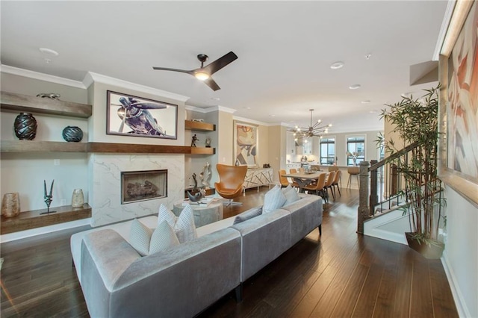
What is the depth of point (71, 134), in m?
3.615
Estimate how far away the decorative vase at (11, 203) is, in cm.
314.8
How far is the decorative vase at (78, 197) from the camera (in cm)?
371.5
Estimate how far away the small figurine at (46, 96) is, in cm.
337.7
